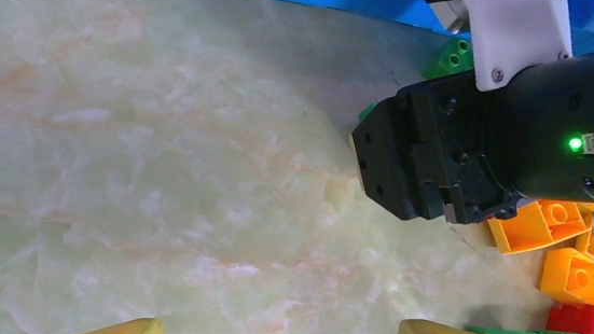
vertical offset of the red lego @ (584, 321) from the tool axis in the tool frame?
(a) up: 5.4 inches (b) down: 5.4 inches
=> (b) down: 5.4 inches
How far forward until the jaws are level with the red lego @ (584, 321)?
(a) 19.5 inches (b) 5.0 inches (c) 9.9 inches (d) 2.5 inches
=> (b) 5.0 inches
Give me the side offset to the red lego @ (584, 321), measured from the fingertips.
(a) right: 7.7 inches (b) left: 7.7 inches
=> (a) right: 7.7 inches
